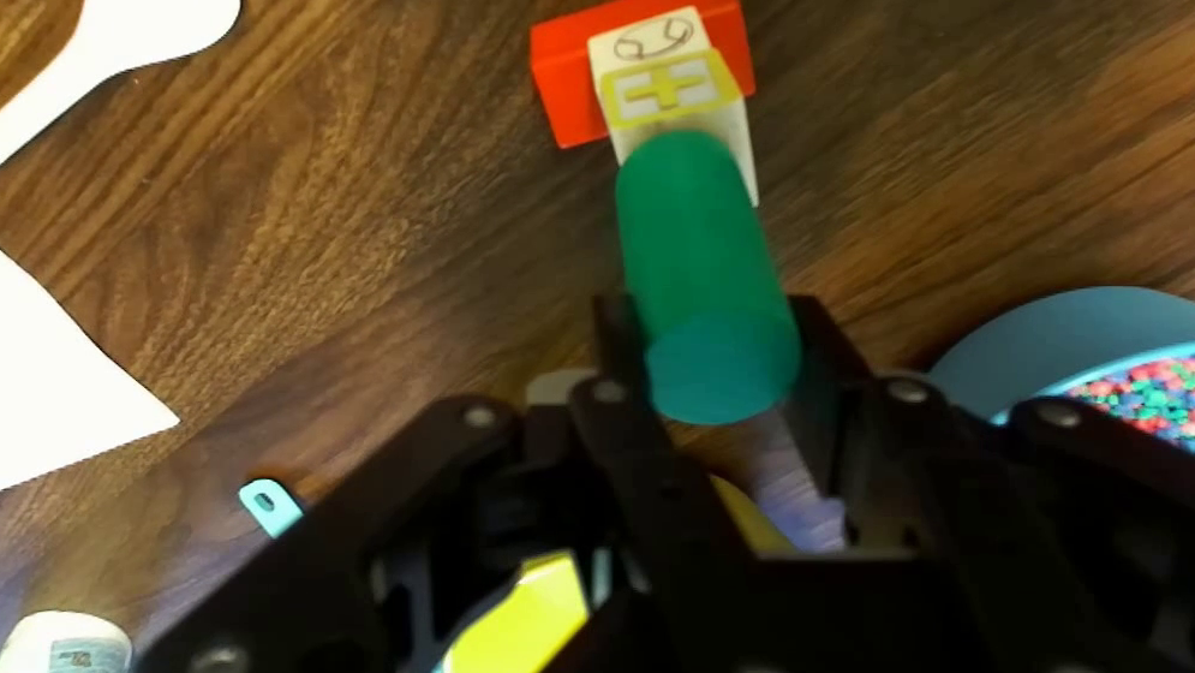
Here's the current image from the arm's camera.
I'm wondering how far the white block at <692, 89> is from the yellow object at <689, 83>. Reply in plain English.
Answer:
~0.3 cm
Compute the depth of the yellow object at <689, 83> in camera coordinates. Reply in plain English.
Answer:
It's about 20.2 cm away.
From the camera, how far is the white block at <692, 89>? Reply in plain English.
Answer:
The depth is 20.0 cm.
